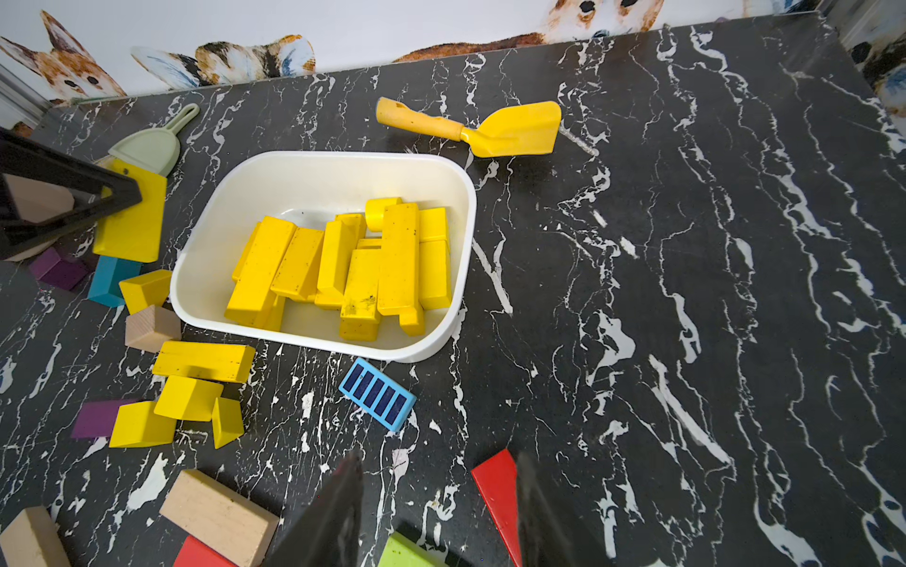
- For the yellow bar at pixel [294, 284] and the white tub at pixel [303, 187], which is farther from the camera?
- the white tub
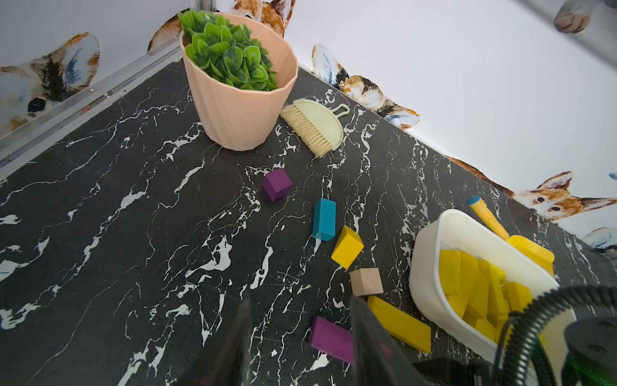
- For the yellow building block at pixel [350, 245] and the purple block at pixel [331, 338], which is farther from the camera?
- the yellow building block
